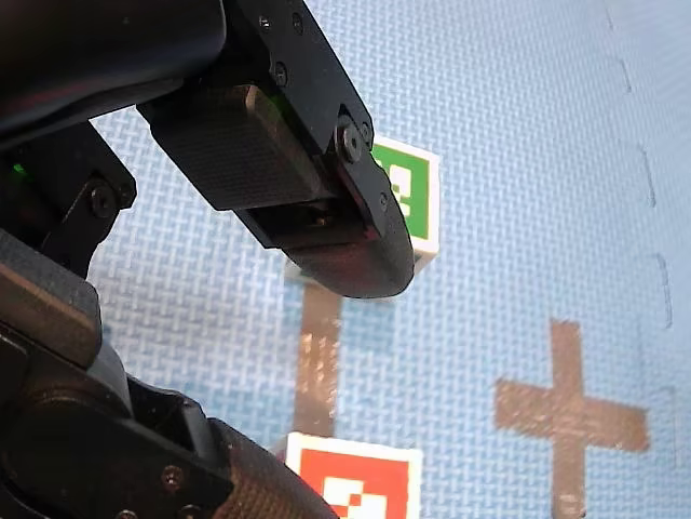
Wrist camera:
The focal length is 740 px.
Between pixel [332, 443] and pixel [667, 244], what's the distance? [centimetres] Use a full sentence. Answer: The Euclidean distance from pixel [332, 443] to pixel [667, 244] measures 18.7 centimetres.
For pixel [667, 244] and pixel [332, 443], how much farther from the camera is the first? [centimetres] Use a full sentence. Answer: How much farther pixel [667, 244] is than pixel [332, 443] from the camera: 10.8 centimetres.
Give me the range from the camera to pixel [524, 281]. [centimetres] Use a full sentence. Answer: Relative to the camera, pixel [524, 281] sits at a depth of 23.4 centimetres.
